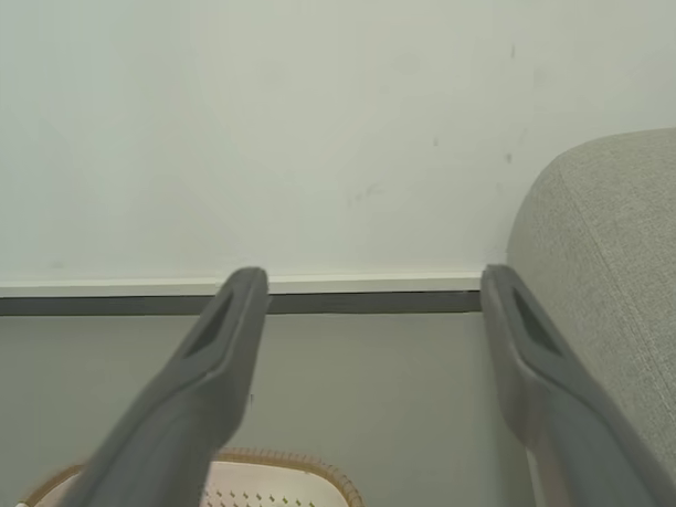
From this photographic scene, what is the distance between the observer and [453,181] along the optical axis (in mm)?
682

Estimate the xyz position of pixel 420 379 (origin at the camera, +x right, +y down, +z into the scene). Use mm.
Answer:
(110, 168, 707)

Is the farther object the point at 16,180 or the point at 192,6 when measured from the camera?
the point at 16,180

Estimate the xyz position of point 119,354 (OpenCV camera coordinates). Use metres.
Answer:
(-0.328, 0.152, 0.839)

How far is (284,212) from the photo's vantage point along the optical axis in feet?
2.457

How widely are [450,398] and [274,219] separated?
0.339 meters

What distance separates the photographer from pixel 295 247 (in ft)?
2.555

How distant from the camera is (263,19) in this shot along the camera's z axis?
61.9 cm

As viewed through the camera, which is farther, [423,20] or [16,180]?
[16,180]

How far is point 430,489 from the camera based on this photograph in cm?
57.3

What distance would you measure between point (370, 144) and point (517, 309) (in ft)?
1.964

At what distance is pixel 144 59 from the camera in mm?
668

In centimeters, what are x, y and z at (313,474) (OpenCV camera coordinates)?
(-2.1, 19.0, 45.8)

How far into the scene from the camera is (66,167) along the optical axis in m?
0.769

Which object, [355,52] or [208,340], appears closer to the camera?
[208,340]

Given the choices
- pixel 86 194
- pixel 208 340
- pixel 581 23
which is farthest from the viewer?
pixel 86 194

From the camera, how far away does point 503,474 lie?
569 mm

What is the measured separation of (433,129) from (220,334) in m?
0.597

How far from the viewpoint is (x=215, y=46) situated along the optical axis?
645 millimetres

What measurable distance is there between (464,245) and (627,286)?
0.407m

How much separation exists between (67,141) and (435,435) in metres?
0.611

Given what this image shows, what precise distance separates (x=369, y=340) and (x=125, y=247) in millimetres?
388

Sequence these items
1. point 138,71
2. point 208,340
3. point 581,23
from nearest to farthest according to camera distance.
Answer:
point 208,340, point 581,23, point 138,71
